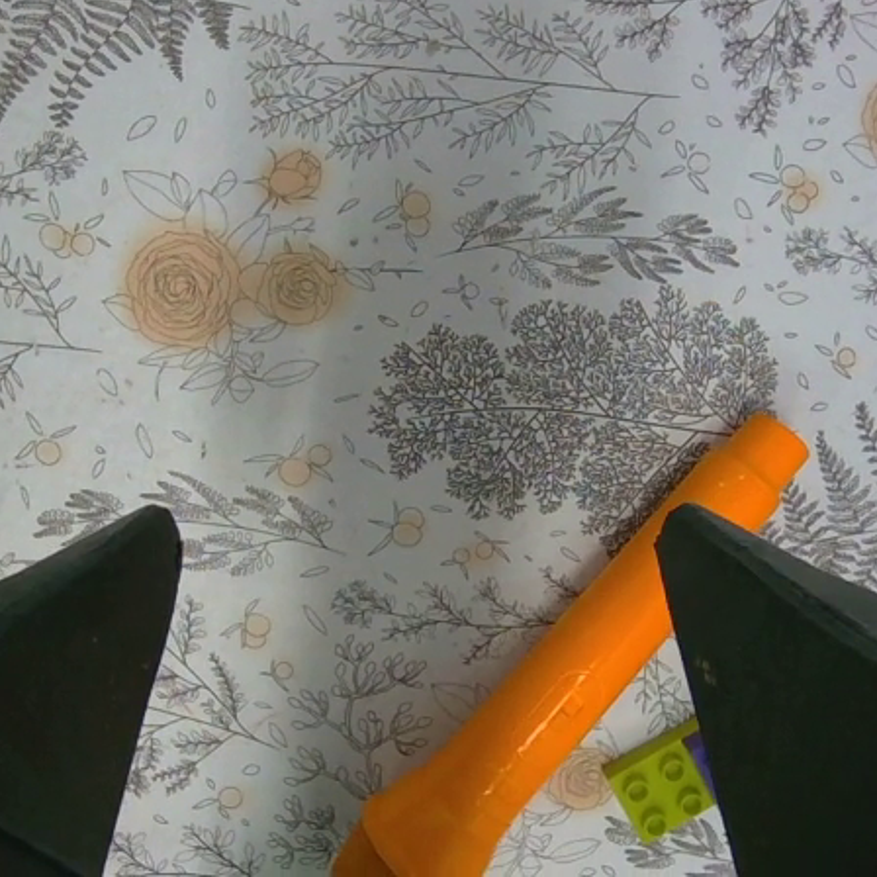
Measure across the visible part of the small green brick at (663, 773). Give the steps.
Physical size ≈ 3.3 cm
Opposite edges: (647, 743), (689, 820)
Size in the image = √((689 − 647)² + (820 − 743)²) = 88 px
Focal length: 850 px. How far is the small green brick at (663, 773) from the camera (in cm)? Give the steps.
Distance = focal length × physical size ÷ size in the image = 850 × 3.3 ÷ 88 = 31.9 cm
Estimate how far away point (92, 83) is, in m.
0.295
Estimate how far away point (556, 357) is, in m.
0.318
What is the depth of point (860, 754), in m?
0.081
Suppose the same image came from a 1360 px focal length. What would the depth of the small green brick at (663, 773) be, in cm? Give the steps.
Distance = focal length × physical size ÷ size in the image = 1360 × 3.3 ÷ 88 = 51.0 cm
